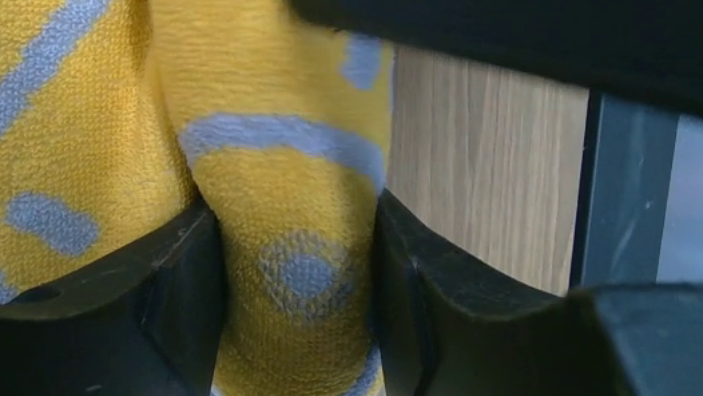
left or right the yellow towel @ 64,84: Left.
